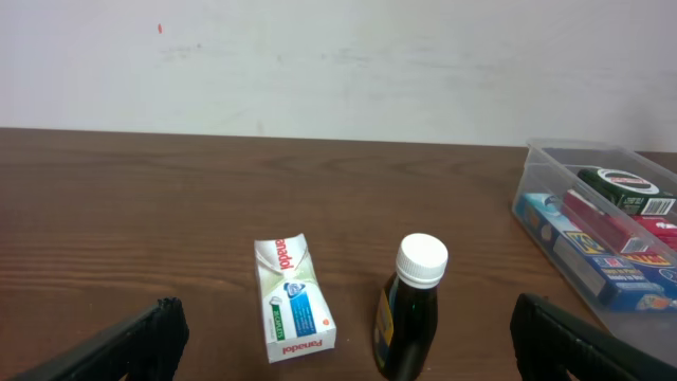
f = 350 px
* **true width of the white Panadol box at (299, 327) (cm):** 4.7
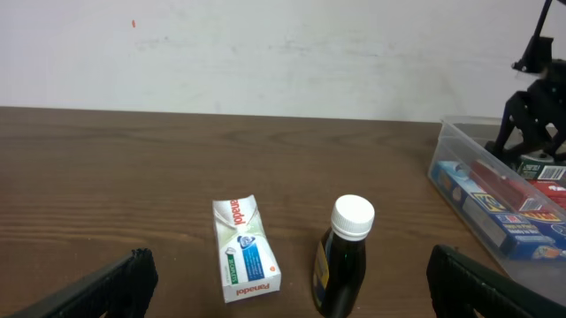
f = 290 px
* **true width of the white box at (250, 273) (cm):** 4.6
